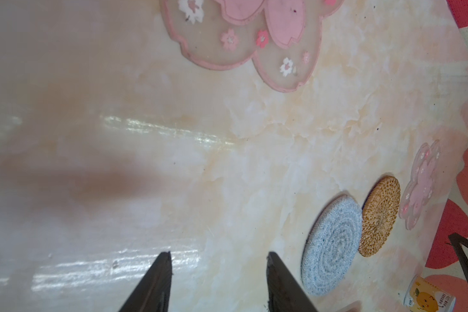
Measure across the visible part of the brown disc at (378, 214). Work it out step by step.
Physical size ≈ 10.8 cm
Edge pixels: (369, 256), (388, 176)
Size in pixels = sqrt((388 - 369)^2 + (256 - 176)^2) = 82 px
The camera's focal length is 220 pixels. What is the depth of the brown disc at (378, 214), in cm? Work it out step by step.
Distance = focal length * physical size / size in pixels = 220 * 10.8 / 82 = 29.0 cm
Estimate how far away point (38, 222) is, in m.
0.09
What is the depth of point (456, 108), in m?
0.40
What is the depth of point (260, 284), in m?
0.19
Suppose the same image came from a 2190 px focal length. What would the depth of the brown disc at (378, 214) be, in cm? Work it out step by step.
Distance = focal length * physical size / size in pixels = 2190 * 10.8 / 82 = 288.4 cm
